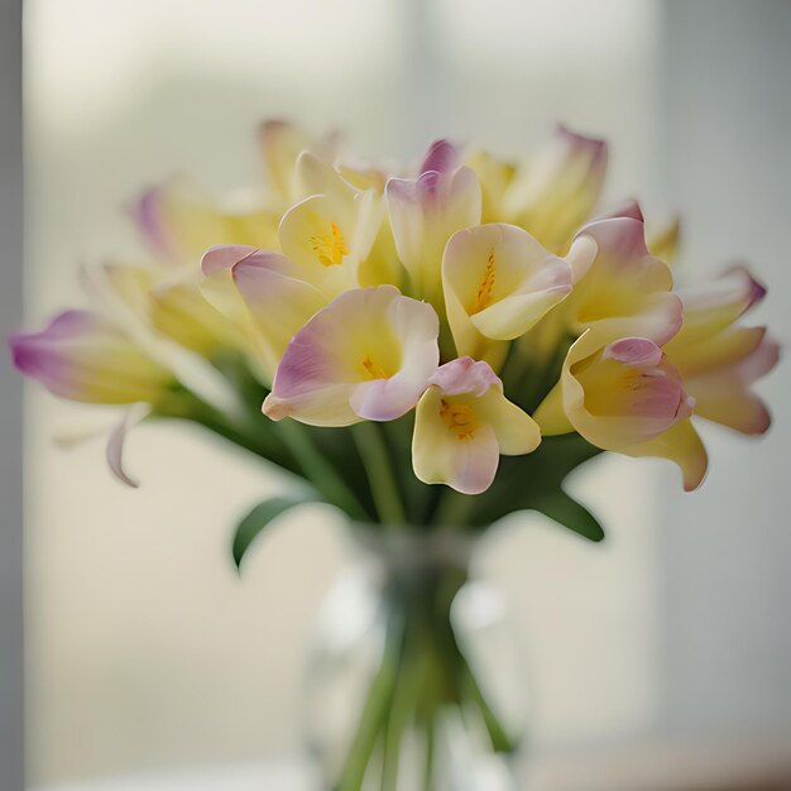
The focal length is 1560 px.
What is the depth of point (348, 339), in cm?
52.8
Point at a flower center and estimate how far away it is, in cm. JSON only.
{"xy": [485, 286], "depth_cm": 54.2}
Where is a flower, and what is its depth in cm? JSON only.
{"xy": [358, 360], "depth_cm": 53.3}
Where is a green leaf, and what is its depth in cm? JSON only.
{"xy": [263, 521], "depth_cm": 60.5}
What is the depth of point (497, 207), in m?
0.582
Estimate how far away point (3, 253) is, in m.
0.602
